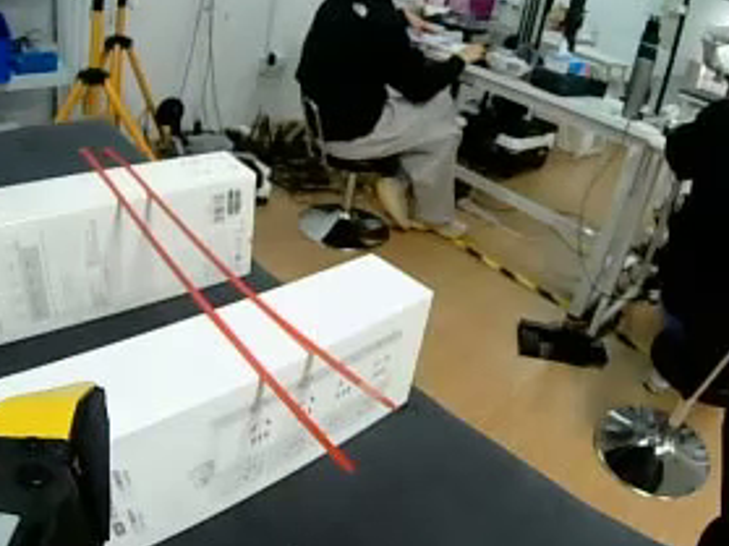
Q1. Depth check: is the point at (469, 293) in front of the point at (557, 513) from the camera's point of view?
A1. No

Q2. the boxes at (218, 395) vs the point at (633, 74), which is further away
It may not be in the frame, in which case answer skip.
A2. The point at (633, 74) is deeper.

